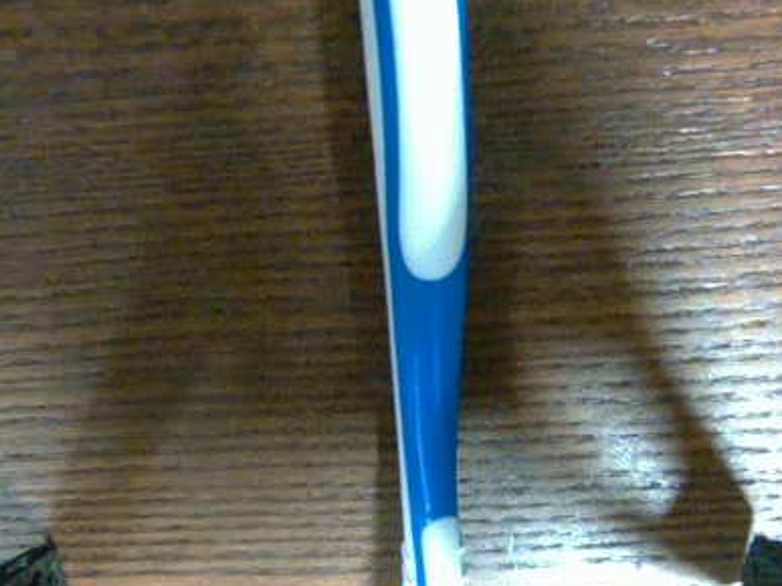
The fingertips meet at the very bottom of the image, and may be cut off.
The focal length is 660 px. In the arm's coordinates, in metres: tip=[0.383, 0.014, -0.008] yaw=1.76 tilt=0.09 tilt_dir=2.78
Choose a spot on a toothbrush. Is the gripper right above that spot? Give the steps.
Toothbrush: pixel (413, 11)
Going straight down, the gripper lands at: (379, 567)
Offset right in the picture ≈ 0.003 m
Offset up in the picture ≈ 0.074 m
Picture right, in the arm's axes = (cos(yaw), sin(yaw)) = (cos(1.76), sin(1.76)) = (-0.188, 0.982)
Picture up, in the arm's axes = (-sin(yaw), cos(yaw)) = (-0.982, -0.188)
Move = offset right × picture right + offset up × picture up = 0.003 × (-0.188, 0.982) + 0.074 × (-0.982, -0.188) = (-0.073, -0.011) m
New position = tip + move = (0.383, 0.014) + (-0.073, -0.011) = (0.310, 0.003) m
Length of the move = √((-0.073)² + (-0.011)²) = 0.074 m
Lined up (within 0.02 m)? 0.074 ≥ 0.02, so no
